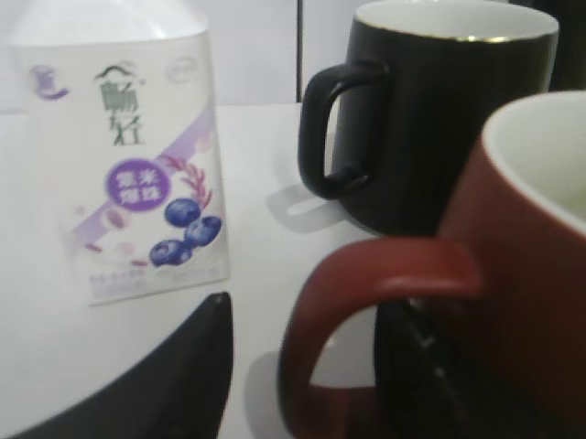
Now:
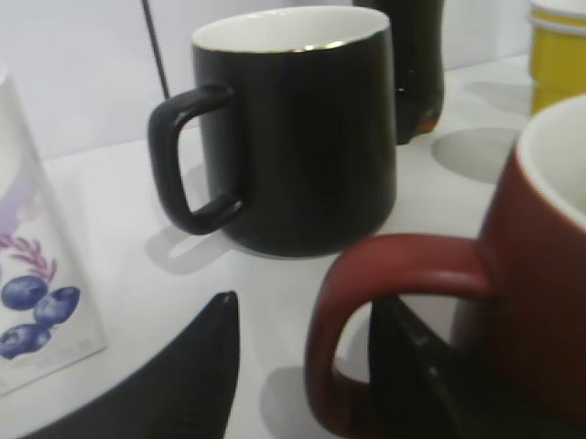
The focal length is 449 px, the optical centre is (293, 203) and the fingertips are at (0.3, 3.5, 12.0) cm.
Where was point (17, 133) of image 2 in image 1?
[209, 76]
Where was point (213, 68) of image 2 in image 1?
[374, 45]
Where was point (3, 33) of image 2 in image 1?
out of view
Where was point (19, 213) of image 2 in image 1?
[197, 144]
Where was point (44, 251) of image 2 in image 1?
[206, 180]
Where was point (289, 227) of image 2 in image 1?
[406, 210]
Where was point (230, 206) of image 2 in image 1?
[358, 178]
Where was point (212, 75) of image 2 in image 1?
[371, 52]
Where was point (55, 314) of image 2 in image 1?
[200, 237]
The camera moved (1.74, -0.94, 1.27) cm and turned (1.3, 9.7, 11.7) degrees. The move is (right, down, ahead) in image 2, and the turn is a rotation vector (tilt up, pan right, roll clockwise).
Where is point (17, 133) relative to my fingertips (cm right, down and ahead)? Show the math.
Same point in image 1: (209, 76)
Lens distortion: small
Without the rotation = (209, 76) rotated by (-1.3, -9.7, -11.7) degrees = (104, 109)
Parallax in x = 104 − 17 = 87 px
Pixels from centre = 104 − 293 = -189 px
Depth = (focal length × move right − pixels from centre × move ahead) / parallax = (449 × 1.74 − (-189) × 1.27) / 87 = (781.26 − (-240.03)) / 87 = 1021.29 / 87 = 11.7 cm
Right of the camera = (x − centre x) × depth / focal length = (17 − 293) × 11.7 / 449 = -7.2 cm
Down from the camera = (y − centre y) × depth / focal length = (133 − 203) × 11.7 / 449 = -1.8 cm
From the fingertips = (right, down, depth) − fingertips = (-7.2, -1.8, 11.7) − (0.3, 3.5, 12.0) = (-7.5, -5.3, -0.3) cm
Between the fingers? no
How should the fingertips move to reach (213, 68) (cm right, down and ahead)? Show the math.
Same point in image 1: (374, 45)
Lens distortion: small
Without the rotation = (374, 45) rotated by (-1.3, -9.7, -11.7) degrees = (265, 53)
Parallax in x = 265 − 213 = 52 px
Pixels from centre = 265 − 293 = -28 px
Depth = (focal length × move right − pixels from centre × move ahead) / parallax = (449 × 1.74 − (-28) × 1.27) / 52 = (781.26 − (-35.56)) / 52 = 816.82 / 52 = 15.7 cm
Right of the camera = (x − centre x) × depth / focal length = (213 − 293) × 15.7 / 449 = -2.8 cm
Down from the camera = (y − centre y) × depth / focal length = (68 − 203) × 15.7 / 449 = -4.7 cm
From the fingertips = (right, down, depth) − fingertips = (-2.8, -4.7, 15.7) − (0.3, 3.5, 12.0) = (-3.1, -8.2, 3.7) cm
Between the fingers? no
